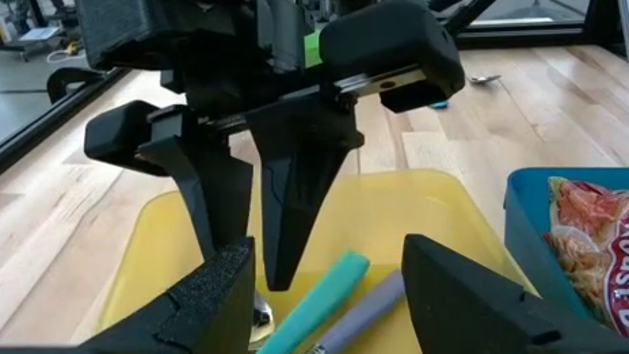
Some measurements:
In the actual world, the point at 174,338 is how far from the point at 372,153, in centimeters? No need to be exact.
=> As the crow flies, the point at 174,338 to the point at 372,153 is 38 cm.
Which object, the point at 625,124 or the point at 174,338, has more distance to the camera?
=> Between the point at 625,124 and the point at 174,338, the object deeper in the scene is the point at 625,124.
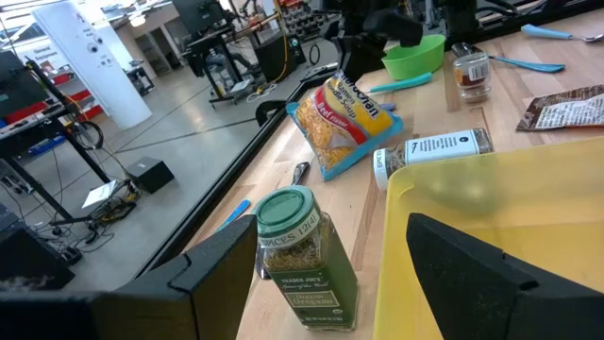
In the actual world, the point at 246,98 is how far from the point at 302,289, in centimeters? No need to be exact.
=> As the crow flies, the point at 246,98 to the point at 302,289 is 462 cm.
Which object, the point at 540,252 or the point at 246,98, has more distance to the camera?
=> Between the point at 540,252 and the point at 246,98, the object deeper in the scene is the point at 246,98.
